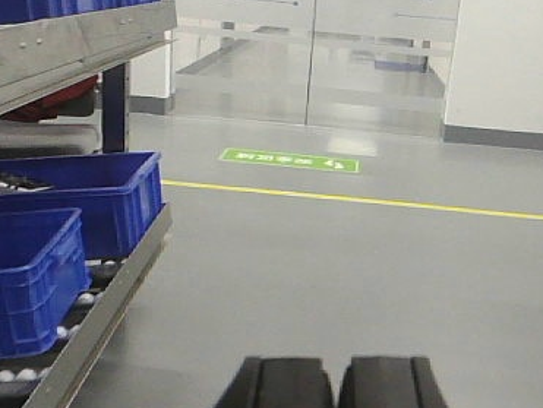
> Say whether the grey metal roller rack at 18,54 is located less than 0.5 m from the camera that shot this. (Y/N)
N
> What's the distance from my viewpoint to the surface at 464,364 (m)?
2.0 m.
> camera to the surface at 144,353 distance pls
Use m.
1.9 m, roughly.
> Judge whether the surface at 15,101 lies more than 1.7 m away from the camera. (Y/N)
N
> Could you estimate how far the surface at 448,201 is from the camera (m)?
Somewhere near 3.4 m.
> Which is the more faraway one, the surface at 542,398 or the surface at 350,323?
My answer is the surface at 350,323.
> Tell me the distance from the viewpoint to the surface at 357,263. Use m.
Around 2.6 m.
